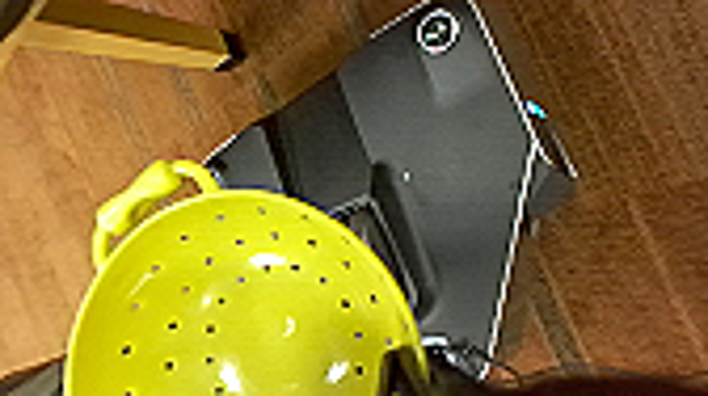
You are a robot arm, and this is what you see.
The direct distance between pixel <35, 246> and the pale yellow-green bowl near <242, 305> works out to 2.464 m.
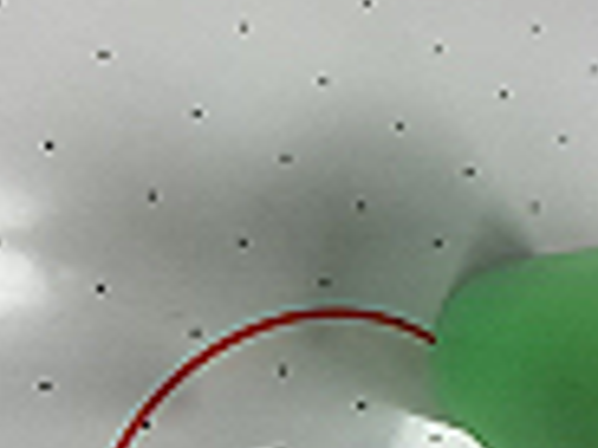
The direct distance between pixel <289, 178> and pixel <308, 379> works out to 0.057 m.
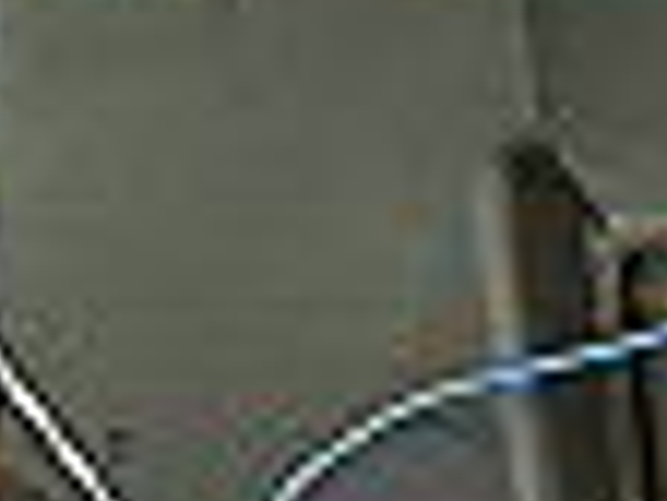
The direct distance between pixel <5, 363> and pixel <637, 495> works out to 0.229 m.
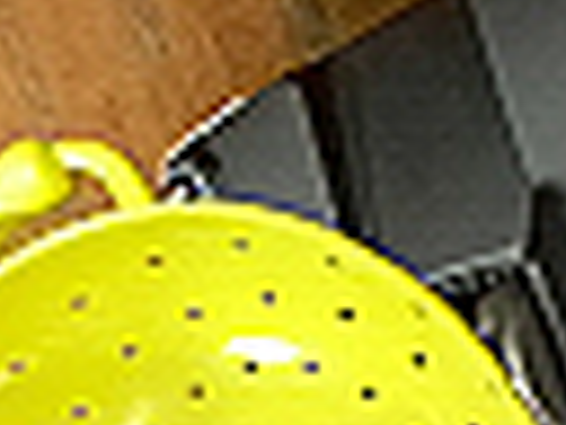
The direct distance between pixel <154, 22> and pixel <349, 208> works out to 0.645 m.
